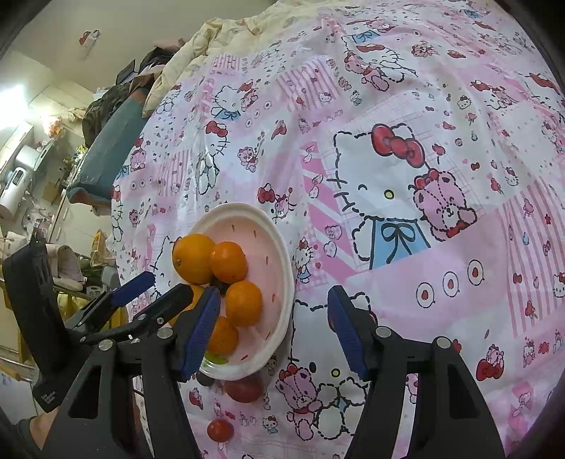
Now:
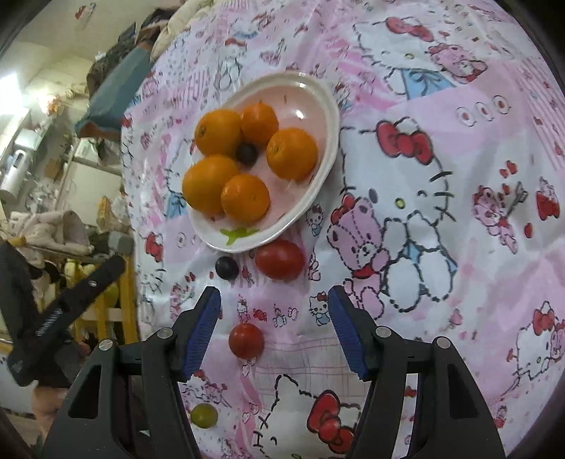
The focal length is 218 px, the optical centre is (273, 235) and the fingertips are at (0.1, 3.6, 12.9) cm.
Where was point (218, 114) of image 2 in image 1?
[193, 241]
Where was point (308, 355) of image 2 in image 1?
[263, 448]
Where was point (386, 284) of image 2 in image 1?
[317, 420]
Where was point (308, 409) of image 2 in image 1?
out of view
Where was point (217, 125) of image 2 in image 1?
[191, 257]
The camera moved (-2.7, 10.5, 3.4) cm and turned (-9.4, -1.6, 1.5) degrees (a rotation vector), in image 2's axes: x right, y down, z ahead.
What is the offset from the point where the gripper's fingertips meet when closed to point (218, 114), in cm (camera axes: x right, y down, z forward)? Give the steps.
Match in image 1: (193, 241)
Lens distortion: too large to triangulate
Depth ~ 20.2 cm
Right of the camera ~ -5.9 cm
Down from the camera ~ -12.8 cm
Offset = (right, down, depth) - fingertips = (-5.9, -12.8, 20.2) - (0.1, 3.6, 12.9) = (-6.0, -16.4, 7.3) cm
Is that point where the fingertips would close? no
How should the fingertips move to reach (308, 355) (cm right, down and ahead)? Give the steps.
Match in image 1: (263, 448)
Lens distortion: too large to triangulate
Depth ~ 14.5 cm
Right of the camera ~ 2.6 cm
Down from the camera ~ 9.0 cm
Offset = (right, down, depth) - fingertips = (2.6, 9.0, 14.5) - (0.1, 3.6, 12.9) = (2.5, 5.4, 1.6) cm
Is that point where the fingertips would close? no
